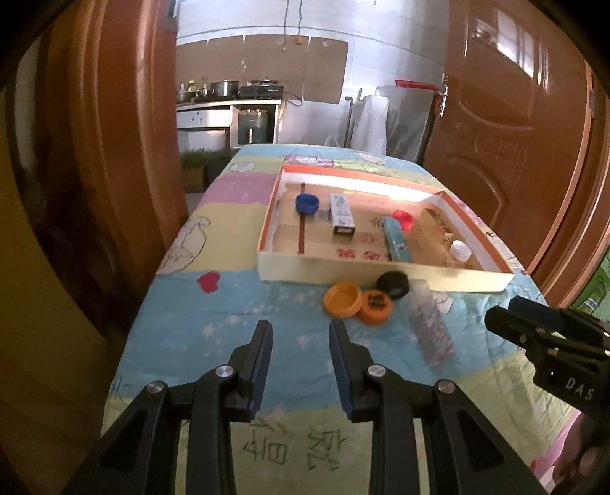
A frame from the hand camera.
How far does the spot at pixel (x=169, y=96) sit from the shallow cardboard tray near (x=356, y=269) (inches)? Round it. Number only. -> 10
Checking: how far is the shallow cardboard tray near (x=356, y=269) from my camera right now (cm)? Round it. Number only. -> 19
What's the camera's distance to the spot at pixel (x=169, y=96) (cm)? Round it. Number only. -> 17
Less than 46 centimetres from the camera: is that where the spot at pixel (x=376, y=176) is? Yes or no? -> Yes.
